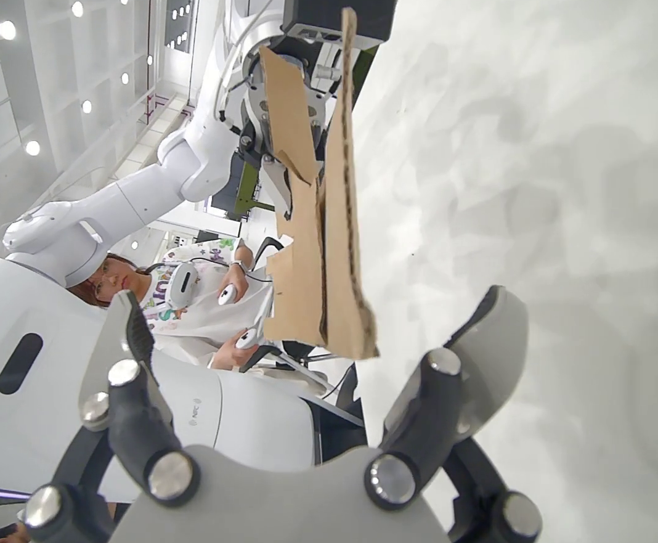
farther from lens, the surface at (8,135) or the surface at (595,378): The surface at (8,135).
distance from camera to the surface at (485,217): 25.2 centimetres.
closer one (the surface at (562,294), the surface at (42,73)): The surface at (562,294).
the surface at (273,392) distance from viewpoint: 51.8 centimetres.
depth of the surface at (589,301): 17.0 centimetres.
